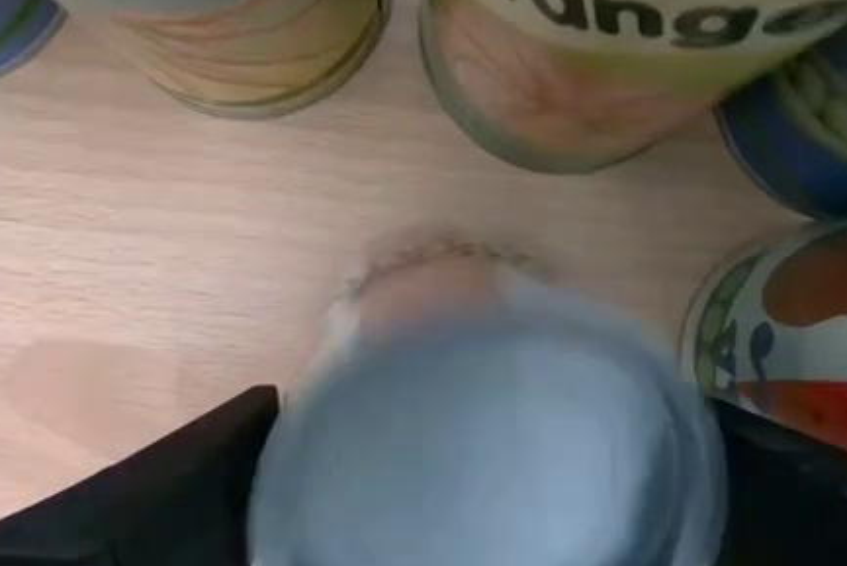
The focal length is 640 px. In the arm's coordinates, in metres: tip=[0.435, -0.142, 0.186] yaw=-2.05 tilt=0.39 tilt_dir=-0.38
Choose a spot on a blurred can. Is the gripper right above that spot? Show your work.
Blurred can: at (486, 472)
Where the gripper would land: (478, 406)
Gap right in the picture ≈ 0.000 m
Gap up in the picture ≈ -0.006 m
Picture right, in the arm's axes = (cos(yaw), sin(yaw)) = (cos(-2.05), sin(-2.05)) = (-0.461, -0.887)
Picture up, in the arm's axes = (-sin(yaw), cos(yaw)) = (0.887, -0.461)
Move = gap right × picture right + gap up × picture up = 0.000 × (-0.461, -0.887) + (-0.006) × (0.887, -0.461) = (-0.005, 0.003) m
New position = tip + move = (0.435, -0.142) + (-0.005, 0.003) = (0.430, -0.139) m
Length of the move = √((-0.005)² + 0.003²) = 0.006 m
Lined up (within 0.02 m)? 0.006 < 0.02, so yes
